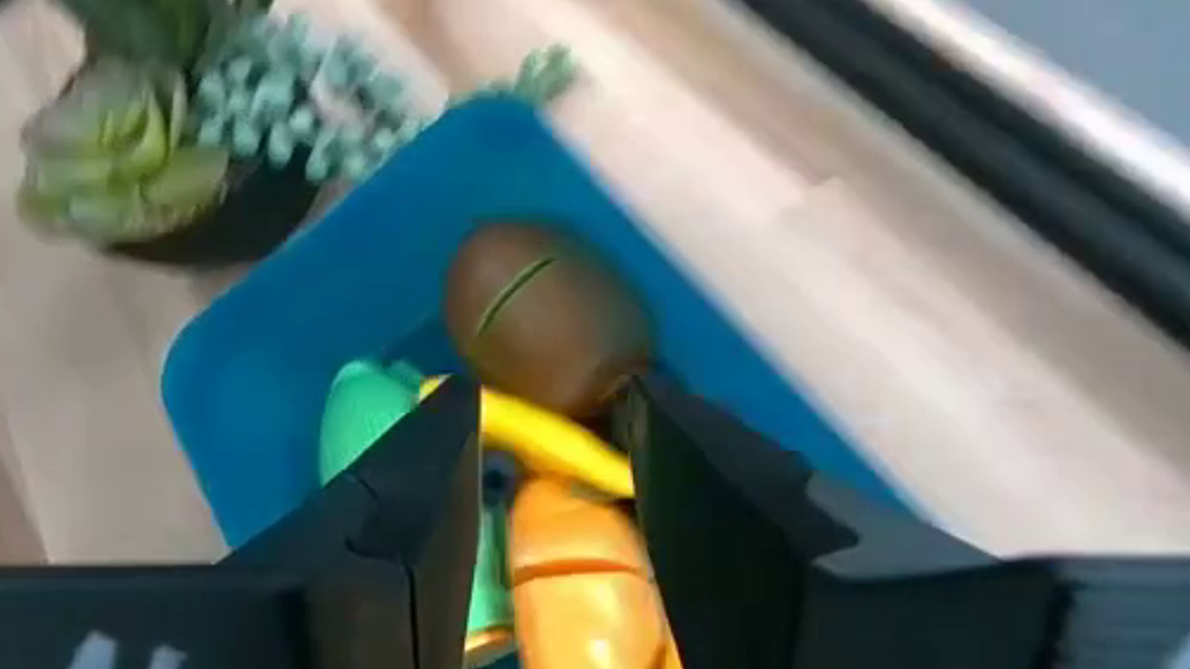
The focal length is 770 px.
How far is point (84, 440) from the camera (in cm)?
29.5
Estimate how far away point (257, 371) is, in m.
0.230
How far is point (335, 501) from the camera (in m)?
0.068
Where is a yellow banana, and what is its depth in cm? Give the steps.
Position in the image: (558, 449)
Opposite edges: (545, 473), (567, 418)
Apparent span = sqrt((567 - 545)**2 + (473 - 418)**2) = 59 px
Actual span ~ 1.5 cm
Depth = focal length * actual span / apparent span = 770 * 1.5 / 59 = 19.6 cm
